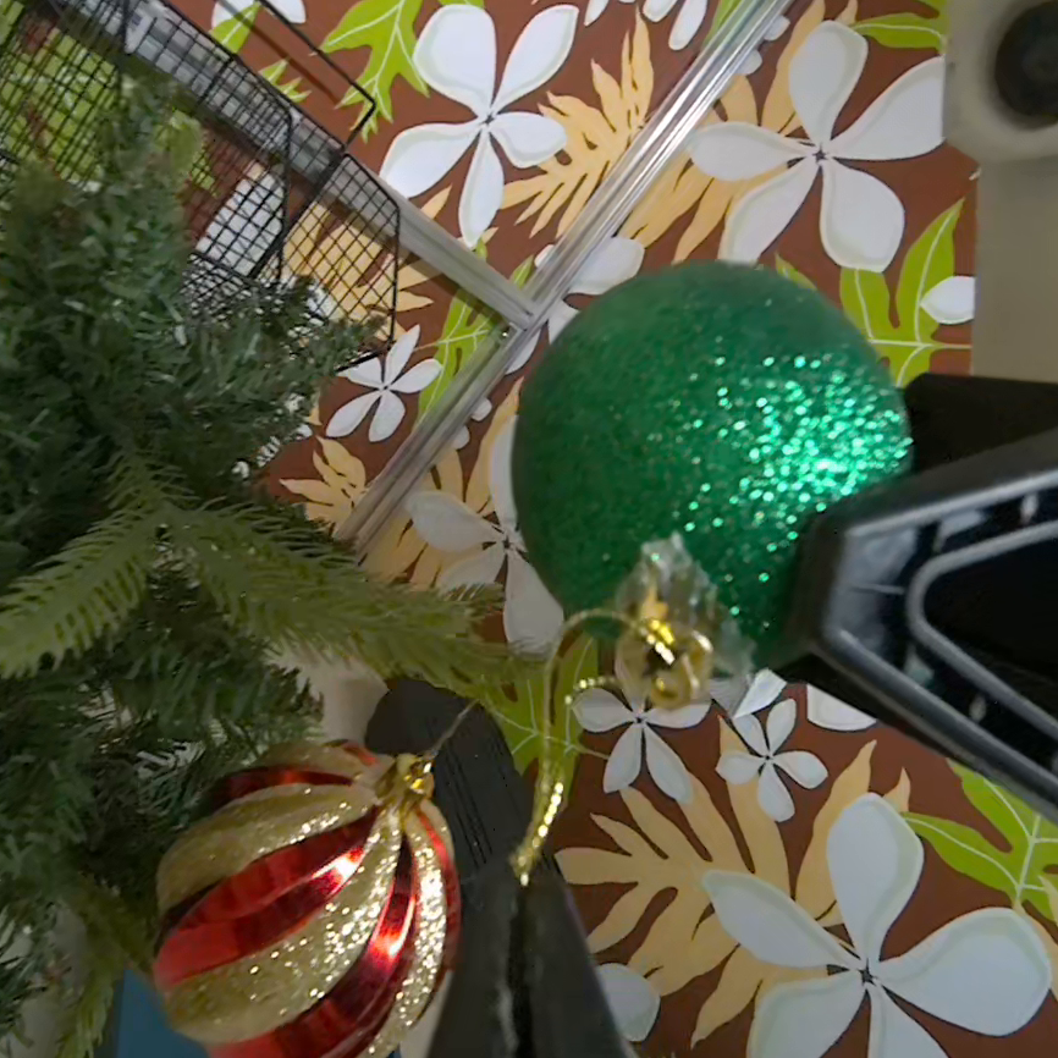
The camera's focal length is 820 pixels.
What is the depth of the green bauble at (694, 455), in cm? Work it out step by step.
Real span ~ 5.1 cm
Opposite edges: (582, 611), (814, 289)
Span in pixels = sqrt((814 - 582)**2 + (611 - 289)**2) = 397 px
Depth = focal length * real span / span in pixels = 820 * 5.1 / 397 = 10.5 cm
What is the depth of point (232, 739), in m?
0.24
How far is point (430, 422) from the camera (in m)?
0.97
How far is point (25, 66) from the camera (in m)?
0.45
